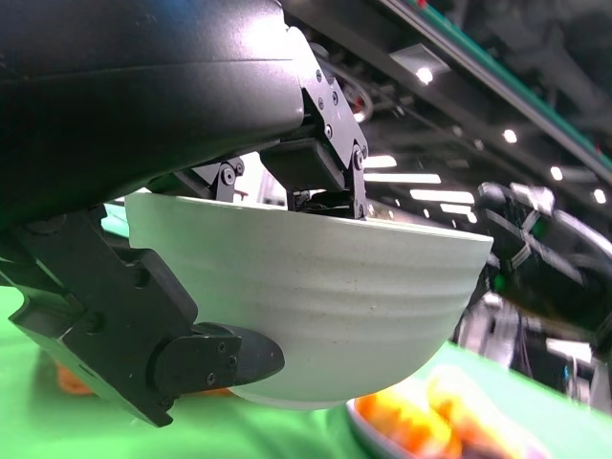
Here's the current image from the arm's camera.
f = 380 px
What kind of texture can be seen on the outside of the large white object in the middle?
Faint horizontal ridges

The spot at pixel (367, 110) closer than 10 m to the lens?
yes

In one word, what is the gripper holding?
Bowl

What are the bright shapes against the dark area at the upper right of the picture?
They are ceiling lights.

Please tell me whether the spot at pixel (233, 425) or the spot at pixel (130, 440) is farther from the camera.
the spot at pixel (233, 425)

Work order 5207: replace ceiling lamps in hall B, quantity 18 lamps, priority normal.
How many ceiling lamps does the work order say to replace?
The work order says to replace 18 lamps.

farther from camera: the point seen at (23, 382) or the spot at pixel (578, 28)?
the spot at pixel (578, 28)

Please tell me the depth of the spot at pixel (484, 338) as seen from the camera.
2.38 m

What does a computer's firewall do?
A firewall monitors network traffic and blocks connections that its rules don't allow.

